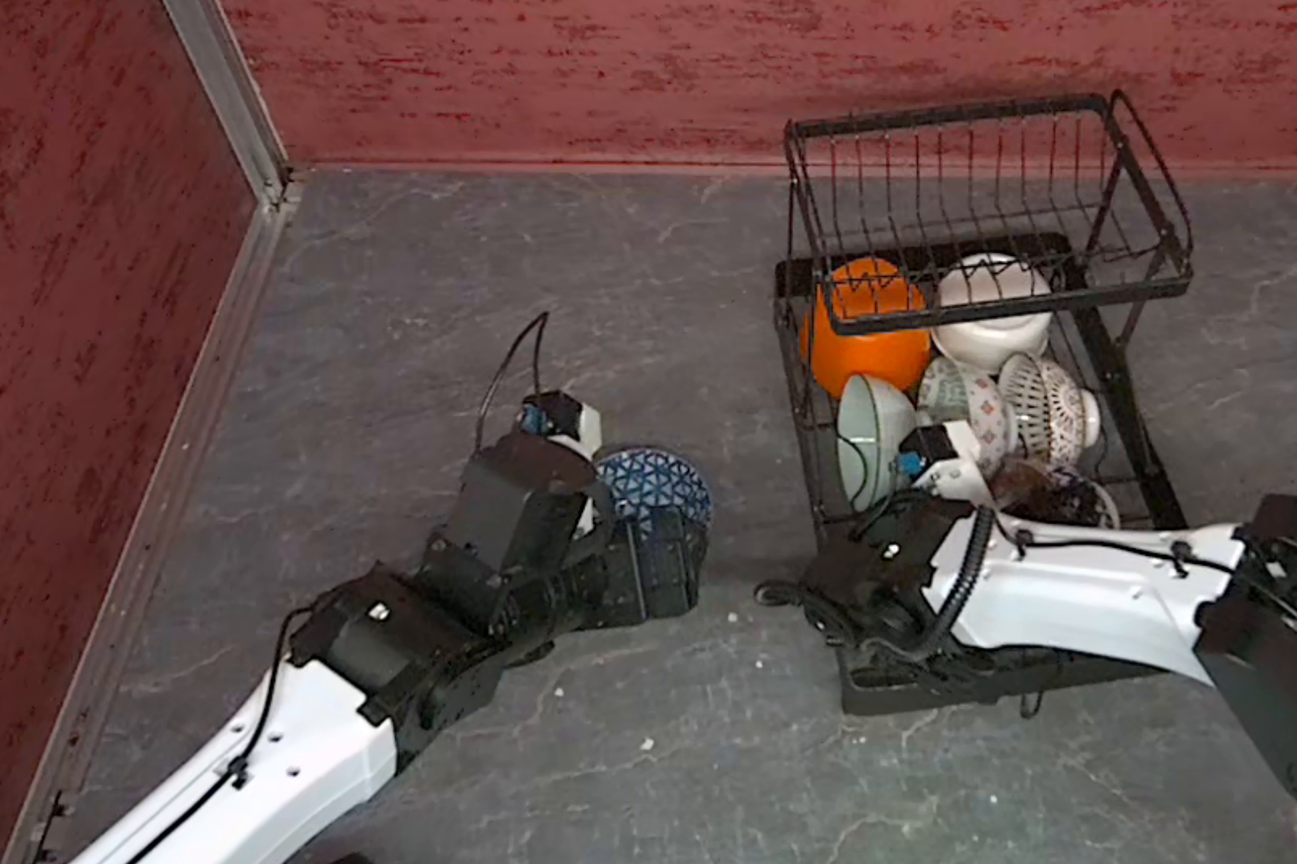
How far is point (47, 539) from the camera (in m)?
0.90
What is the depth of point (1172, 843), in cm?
82.0
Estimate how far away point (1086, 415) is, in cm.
95.0
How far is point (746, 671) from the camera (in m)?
0.90
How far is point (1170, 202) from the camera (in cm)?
85.5
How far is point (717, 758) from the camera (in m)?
0.85
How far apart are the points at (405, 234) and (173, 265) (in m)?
0.21
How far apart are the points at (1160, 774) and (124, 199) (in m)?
0.96
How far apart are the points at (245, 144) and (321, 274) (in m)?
0.19
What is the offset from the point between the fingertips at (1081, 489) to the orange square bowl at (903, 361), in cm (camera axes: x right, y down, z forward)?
-11.4, -8.3, 15.9
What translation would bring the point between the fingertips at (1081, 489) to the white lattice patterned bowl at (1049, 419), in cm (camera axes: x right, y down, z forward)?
-0.8, -4.3, 6.9
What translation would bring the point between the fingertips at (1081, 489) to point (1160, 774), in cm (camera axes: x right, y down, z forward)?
5.7, 20.8, -0.2
